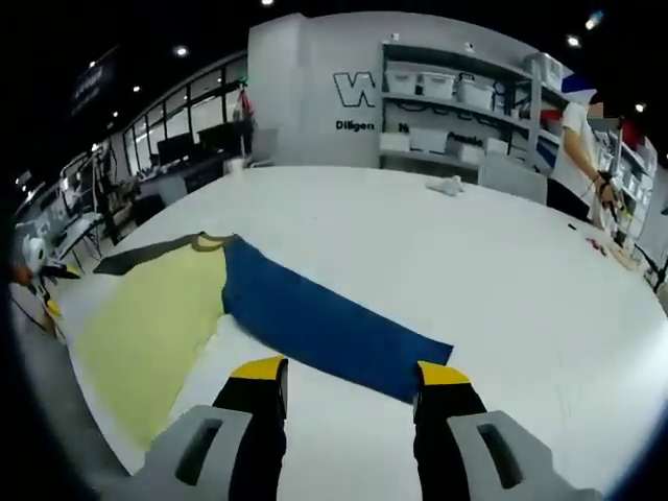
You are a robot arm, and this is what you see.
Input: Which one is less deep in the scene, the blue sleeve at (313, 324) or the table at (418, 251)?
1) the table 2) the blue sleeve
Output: 2) the blue sleeve
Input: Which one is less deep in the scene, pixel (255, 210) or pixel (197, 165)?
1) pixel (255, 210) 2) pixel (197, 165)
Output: 1) pixel (255, 210)
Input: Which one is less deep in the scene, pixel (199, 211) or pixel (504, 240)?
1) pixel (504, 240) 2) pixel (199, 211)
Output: 1) pixel (504, 240)
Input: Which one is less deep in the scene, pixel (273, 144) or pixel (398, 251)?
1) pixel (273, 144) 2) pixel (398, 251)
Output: 2) pixel (398, 251)
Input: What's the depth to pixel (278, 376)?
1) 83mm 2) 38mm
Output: 1) 83mm
